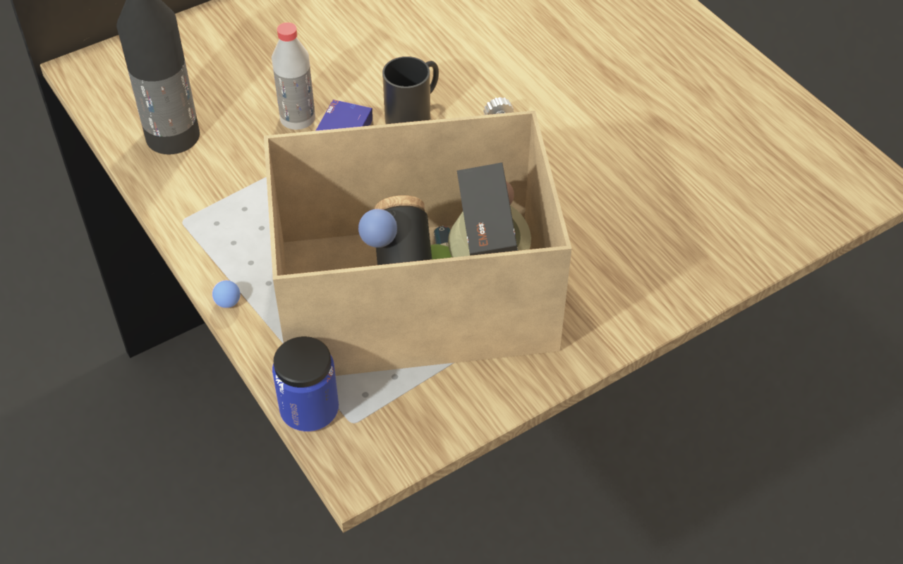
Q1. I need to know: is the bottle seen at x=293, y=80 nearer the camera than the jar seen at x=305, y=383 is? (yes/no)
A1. no

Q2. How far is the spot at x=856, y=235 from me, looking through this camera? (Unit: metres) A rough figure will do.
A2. 1.9 metres

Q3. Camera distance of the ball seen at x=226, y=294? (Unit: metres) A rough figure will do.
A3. 1.8 metres

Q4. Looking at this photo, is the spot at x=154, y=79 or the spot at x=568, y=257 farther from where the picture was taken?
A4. the spot at x=154, y=79

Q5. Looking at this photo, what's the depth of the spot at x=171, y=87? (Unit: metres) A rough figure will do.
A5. 1.9 metres

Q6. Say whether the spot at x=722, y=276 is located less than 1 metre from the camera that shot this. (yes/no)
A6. no

